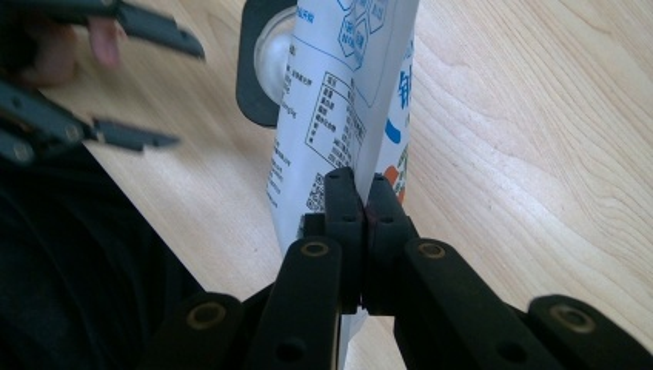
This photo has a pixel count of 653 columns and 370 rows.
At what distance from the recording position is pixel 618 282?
25.8cm

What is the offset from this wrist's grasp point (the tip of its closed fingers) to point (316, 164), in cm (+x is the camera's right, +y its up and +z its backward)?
(-1.3, 1.5, -2.4)

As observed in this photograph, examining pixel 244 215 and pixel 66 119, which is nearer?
pixel 66 119

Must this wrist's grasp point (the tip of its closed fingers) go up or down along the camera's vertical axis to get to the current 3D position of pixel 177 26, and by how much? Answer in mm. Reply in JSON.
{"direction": "up", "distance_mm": 86}

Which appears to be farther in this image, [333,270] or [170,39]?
[170,39]

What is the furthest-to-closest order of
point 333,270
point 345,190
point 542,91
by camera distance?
1. point 542,91
2. point 345,190
3. point 333,270

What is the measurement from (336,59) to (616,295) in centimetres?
29.2

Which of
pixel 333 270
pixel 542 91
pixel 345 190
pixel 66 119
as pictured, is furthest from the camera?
pixel 542 91

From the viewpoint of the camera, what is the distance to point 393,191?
96mm

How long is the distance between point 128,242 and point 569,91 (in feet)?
1.217

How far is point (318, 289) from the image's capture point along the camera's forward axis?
2.37 inches

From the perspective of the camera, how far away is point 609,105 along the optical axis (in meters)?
0.251

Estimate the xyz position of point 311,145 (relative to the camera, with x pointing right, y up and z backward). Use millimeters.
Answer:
(-6, 16, -136)

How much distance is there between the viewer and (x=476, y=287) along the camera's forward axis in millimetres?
60

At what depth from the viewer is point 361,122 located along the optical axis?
9.8 centimetres

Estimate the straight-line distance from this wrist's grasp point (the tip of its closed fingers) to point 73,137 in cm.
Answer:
13.9

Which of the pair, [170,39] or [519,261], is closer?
[170,39]

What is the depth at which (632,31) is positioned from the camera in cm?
24.7

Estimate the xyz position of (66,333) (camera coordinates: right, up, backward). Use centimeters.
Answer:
(-19.4, -11.1, -24.9)

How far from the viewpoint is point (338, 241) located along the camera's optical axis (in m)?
0.080

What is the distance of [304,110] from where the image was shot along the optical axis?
0.137 metres

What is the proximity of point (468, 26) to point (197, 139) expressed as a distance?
0.730 feet

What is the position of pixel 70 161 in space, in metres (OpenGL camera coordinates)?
(-0.218, 0.020, -0.282)

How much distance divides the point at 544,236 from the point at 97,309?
35.4 cm

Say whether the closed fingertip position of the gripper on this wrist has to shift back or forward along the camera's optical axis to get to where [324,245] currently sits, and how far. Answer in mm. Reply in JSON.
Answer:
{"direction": "back", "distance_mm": 38}

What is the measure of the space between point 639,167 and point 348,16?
0.894 ft

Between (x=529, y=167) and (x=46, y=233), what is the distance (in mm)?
375
